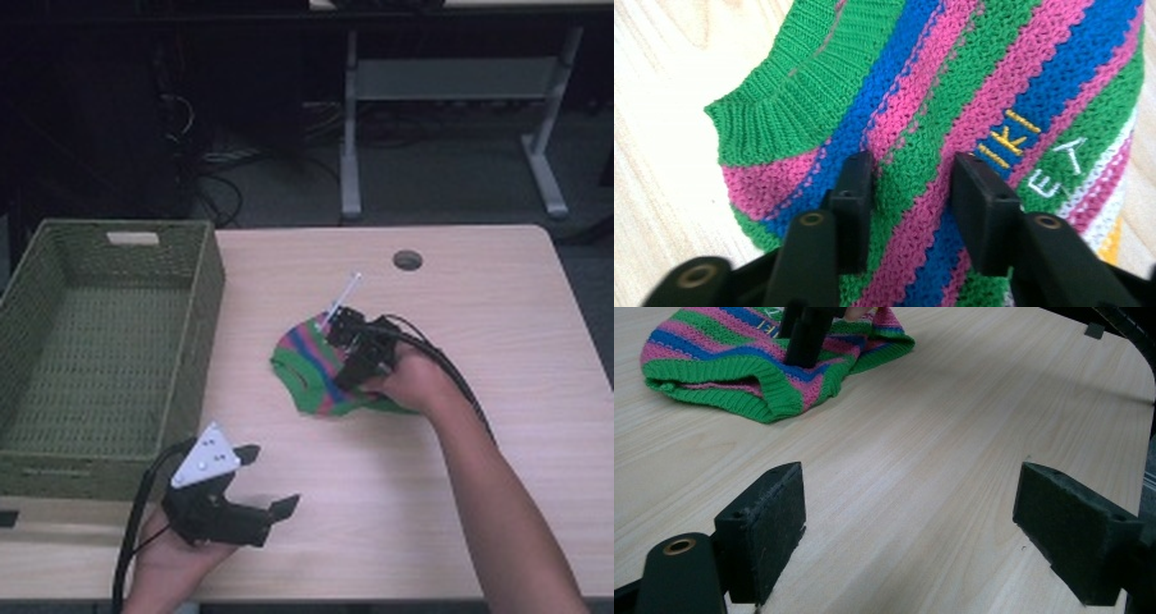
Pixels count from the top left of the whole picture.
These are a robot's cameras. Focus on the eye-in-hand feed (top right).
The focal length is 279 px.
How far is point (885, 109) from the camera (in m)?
0.090
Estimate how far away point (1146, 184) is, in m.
0.114
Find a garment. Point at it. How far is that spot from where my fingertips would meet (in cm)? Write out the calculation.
Where the fingertips would meet: pixel (906, 169), depth ~ 11.2 cm
Garment: pixel (971, 96), depth ~ 8.9 cm
Forward = object depth - fingertip depth = 8.9 - 11.2 = -2.3 cm
Right of the fingertips ~ 1.9 cm
Down from the fingertips ~ -2.5 cm
Total distance = sqrt(forward**2 + right**2 + down**2) = sqrt((-2.3)**2 + 1.9**2 + (-2.5)**2) = 3.9 cm
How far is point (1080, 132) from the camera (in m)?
0.084
